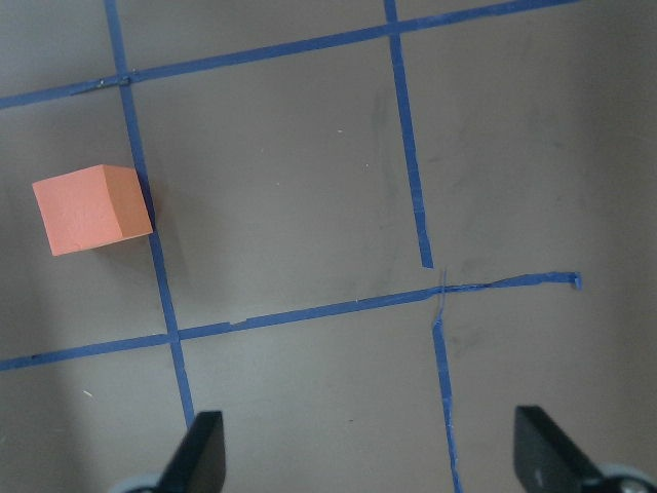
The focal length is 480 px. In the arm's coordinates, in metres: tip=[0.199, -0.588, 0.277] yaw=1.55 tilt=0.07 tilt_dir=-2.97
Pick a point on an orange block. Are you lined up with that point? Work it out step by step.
Orange block: at (92, 207)
Spot straight below the gripper: (351, 300)
Error right in the picture: about -0.201 m
Error up in the picture: about 0.086 m
Picture right, in the arm's axes = (cos(yaw), sin(yaw)) = (cos(1.55), sin(1.55)) = (0.021, 1.000)
Picture up, in the arm's axes = (-sin(yaw), cos(yaw)) = (-1.000, 0.021)
Move = error right * picture right + error up * picture up = -0.201 * (0.021, 1.000) + 0.086 * (-1.000, 0.021) = (-0.090, -0.199) m
Goal = tip + move = (0.199, -0.588) + (-0.090, -0.199) = (0.109, -0.787) m
Distance to move = sqrt((-0.090)^2 + (-0.199)^2) = 0.218 m
Lined up (within 0.02 m)? 0.218 >= 0.02, so no
